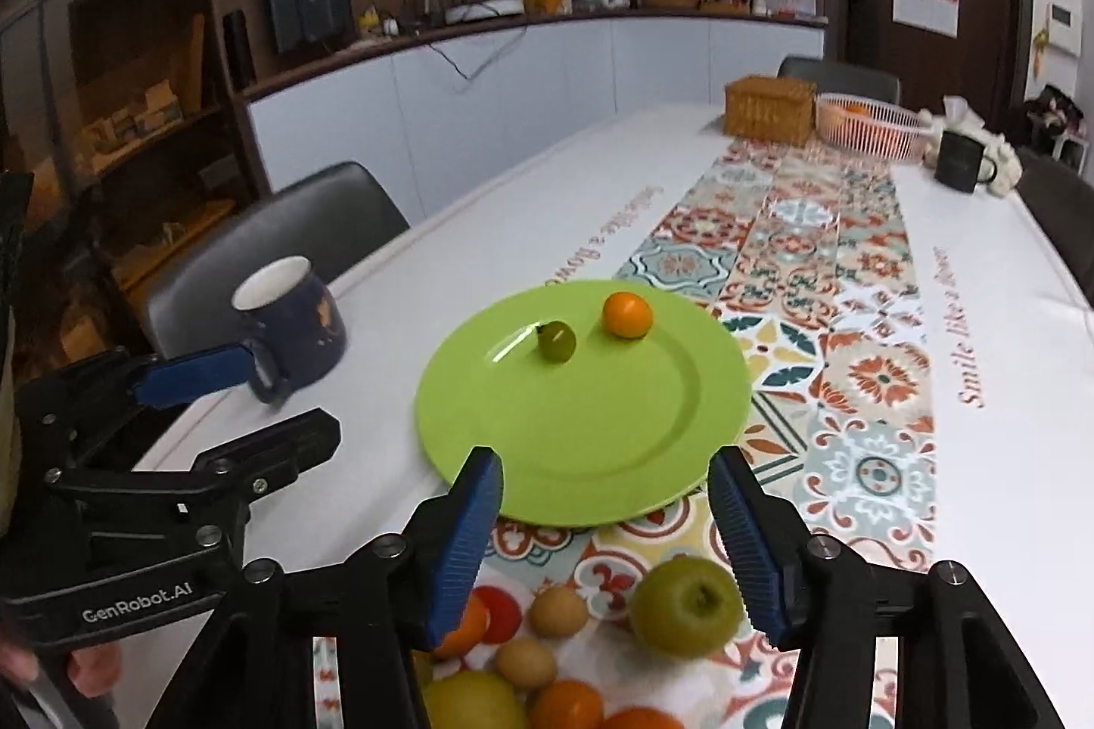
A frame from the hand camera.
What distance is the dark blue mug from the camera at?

0.300 m

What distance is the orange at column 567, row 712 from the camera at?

0.140 m

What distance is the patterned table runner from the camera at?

0.466 m

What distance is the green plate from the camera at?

0.282 m

